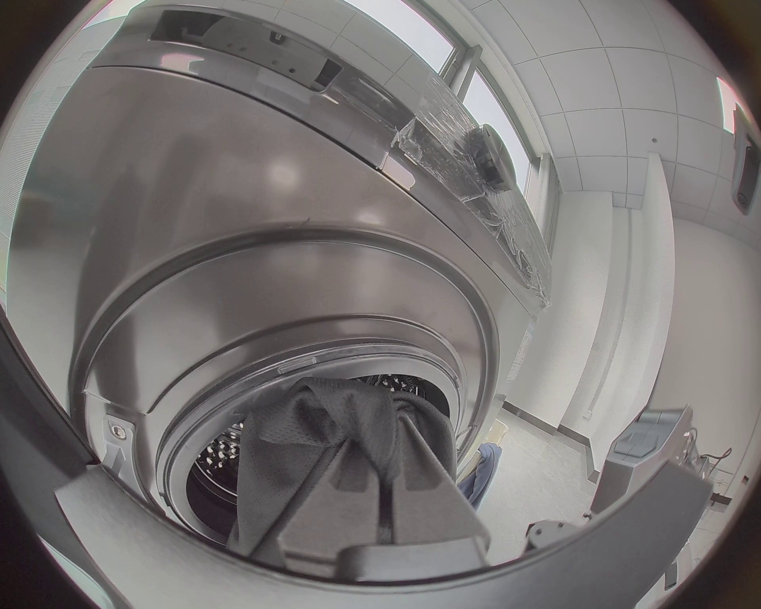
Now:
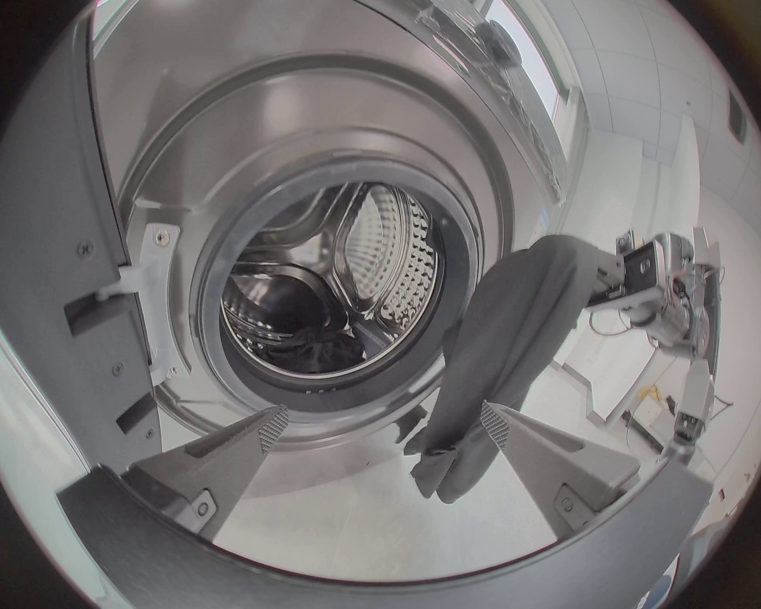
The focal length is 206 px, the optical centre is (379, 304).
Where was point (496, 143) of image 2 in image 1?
[481, 290]
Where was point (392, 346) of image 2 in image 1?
hidden
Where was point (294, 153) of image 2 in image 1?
[246, 360]
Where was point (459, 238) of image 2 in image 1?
[437, 387]
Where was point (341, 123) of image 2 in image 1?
[299, 316]
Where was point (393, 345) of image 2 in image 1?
hidden
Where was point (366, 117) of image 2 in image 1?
[329, 304]
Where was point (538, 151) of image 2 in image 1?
[525, 275]
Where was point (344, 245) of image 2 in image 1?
hidden
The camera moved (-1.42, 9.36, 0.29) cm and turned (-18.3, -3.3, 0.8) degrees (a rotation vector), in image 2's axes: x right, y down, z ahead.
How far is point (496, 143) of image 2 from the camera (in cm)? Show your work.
Same point in image 1: (481, 290)
Lens distortion: too large to triangulate
Depth by eye ≈ 15.8 cm
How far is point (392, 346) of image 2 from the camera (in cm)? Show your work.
Same point in image 1: hidden, so can't triangulate
Depth by eye ≈ 36.8 cm
